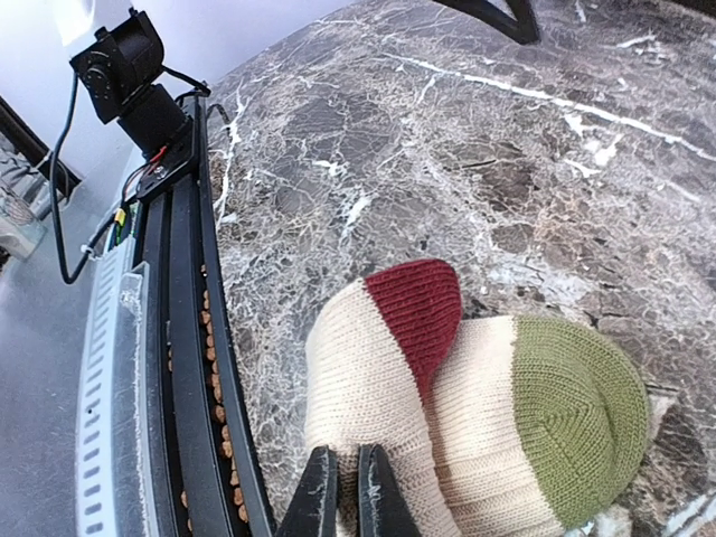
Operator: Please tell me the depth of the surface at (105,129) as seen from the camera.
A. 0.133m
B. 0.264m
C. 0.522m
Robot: C. 0.522m
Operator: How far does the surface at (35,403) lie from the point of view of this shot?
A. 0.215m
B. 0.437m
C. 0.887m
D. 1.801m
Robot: A. 0.215m
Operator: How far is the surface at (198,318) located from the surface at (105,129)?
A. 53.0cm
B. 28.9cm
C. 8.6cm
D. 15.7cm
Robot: A. 53.0cm
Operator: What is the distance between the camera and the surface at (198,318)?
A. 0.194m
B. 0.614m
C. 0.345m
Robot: A. 0.194m
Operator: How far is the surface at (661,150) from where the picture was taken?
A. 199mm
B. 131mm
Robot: B. 131mm
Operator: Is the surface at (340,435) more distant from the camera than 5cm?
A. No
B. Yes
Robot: B. Yes
